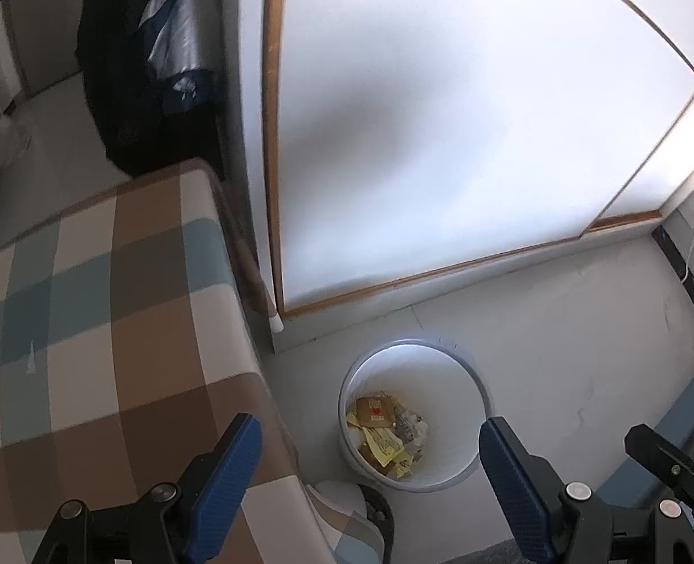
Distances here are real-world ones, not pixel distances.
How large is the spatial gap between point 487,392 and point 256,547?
34.4 cm

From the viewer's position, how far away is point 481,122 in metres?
0.337

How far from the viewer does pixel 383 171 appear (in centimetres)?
36.2

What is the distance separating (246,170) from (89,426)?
0.761ft

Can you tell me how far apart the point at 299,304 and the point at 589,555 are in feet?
1.669

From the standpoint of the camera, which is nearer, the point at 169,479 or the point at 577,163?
the point at 169,479

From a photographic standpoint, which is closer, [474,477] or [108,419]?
[108,419]

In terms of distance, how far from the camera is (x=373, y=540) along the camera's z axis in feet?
0.920

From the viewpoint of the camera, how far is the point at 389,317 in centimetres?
69.6

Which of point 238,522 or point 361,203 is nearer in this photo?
point 238,522

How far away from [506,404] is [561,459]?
18.1 centimetres

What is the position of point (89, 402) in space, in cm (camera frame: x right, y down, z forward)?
(-16.7, 6.9, 17.1)

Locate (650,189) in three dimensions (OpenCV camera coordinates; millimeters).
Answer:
(854, -312, 704)

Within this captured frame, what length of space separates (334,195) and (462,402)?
324 millimetres

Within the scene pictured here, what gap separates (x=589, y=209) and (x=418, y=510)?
714 mm

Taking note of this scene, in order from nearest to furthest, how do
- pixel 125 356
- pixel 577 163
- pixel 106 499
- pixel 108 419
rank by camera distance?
pixel 106 499, pixel 108 419, pixel 125 356, pixel 577 163

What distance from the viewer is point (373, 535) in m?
0.296

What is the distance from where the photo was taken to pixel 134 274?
0.221 metres

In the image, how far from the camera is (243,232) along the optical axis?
1.225 ft

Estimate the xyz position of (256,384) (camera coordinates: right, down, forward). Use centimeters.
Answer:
(-5.3, 5.8, 19.3)

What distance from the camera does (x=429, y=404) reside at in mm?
540

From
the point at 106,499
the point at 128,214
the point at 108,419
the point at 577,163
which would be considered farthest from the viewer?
the point at 577,163

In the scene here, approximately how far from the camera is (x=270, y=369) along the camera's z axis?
612 mm
